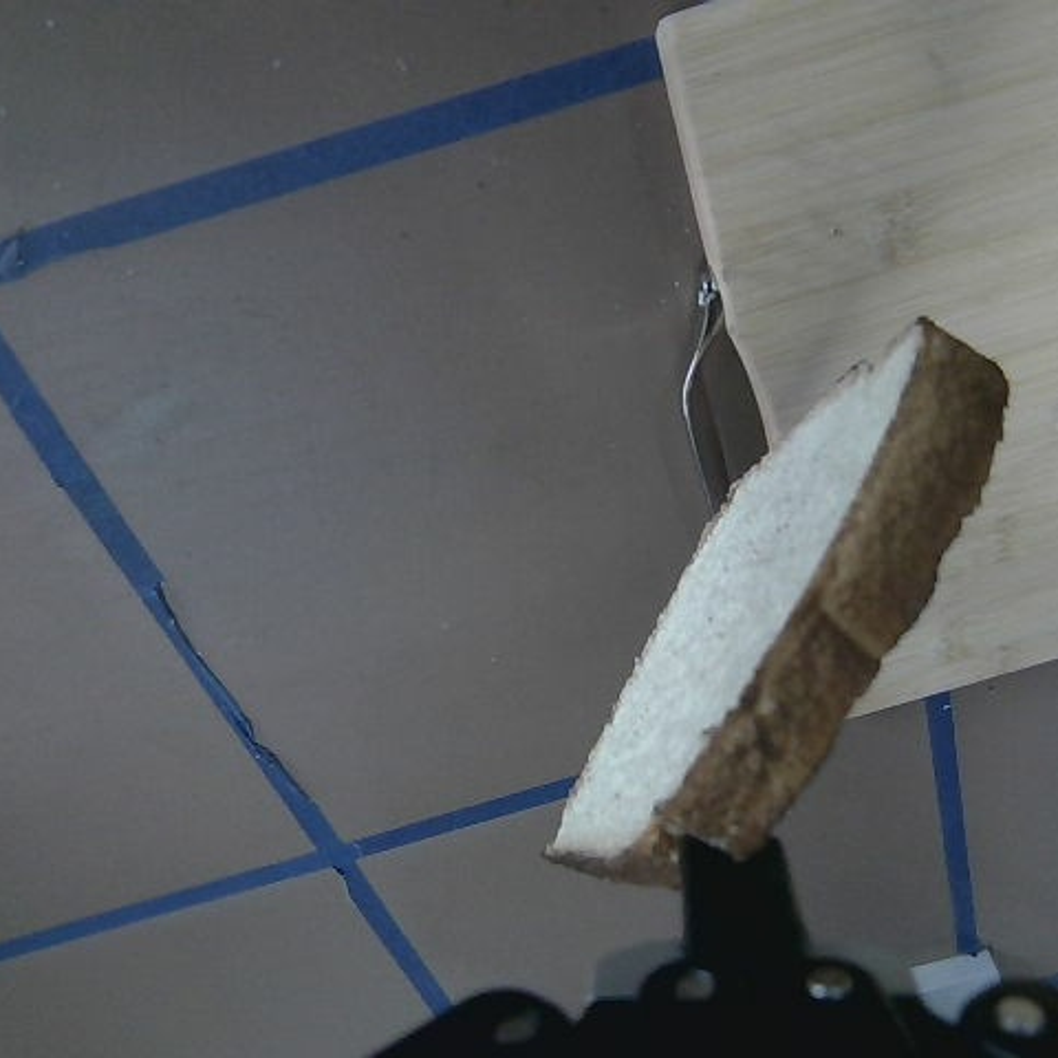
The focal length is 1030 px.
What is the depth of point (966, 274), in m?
0.276
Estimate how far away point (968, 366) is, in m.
0.130
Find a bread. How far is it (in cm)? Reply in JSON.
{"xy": [814, 567], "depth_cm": 13.2}
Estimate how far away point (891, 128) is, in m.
0.252
